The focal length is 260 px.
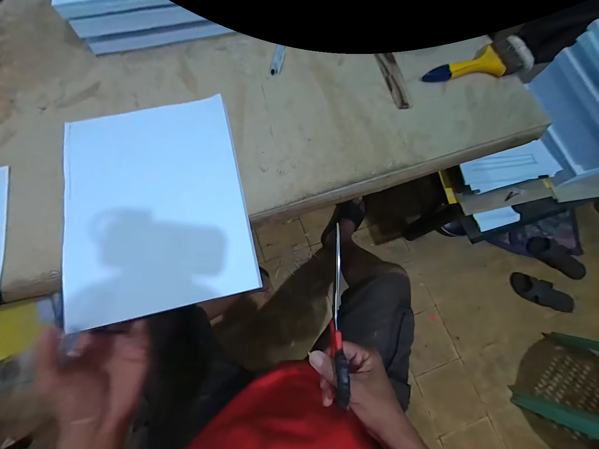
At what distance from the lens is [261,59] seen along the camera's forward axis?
1.328 feet

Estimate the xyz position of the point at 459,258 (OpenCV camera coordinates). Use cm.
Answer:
(64.3, 13.7, 102.8)

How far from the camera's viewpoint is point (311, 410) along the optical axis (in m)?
0.349

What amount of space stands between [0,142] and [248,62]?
0.362 m

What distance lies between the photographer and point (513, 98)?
389 millimetres

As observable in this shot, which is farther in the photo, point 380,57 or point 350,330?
point 350,330

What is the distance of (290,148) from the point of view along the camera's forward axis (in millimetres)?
369

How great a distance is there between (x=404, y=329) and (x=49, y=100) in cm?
70.5

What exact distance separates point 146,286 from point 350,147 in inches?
12.53

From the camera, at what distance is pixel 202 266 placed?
0.306m

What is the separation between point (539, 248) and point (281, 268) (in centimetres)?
100.6

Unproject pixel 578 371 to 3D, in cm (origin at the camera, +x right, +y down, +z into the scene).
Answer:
(97.4, 51.5, 89.7)

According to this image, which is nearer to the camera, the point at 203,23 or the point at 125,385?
the point at 125,385

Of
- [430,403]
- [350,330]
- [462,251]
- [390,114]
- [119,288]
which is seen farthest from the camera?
[462,251]

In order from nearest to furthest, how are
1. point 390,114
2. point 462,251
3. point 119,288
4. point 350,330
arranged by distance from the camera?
point 119,288
point 390,114
point 350,330
point 462,251

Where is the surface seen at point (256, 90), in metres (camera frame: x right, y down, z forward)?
(-0.065, -0.205, 0.391)

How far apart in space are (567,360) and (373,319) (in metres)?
0.933

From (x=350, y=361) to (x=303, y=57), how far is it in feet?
1.519

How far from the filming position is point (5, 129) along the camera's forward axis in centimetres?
35.5

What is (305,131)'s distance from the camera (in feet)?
1.236

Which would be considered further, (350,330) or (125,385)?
(350,330)

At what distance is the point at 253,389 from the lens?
1.398ft

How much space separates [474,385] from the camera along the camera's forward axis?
907 millimetres
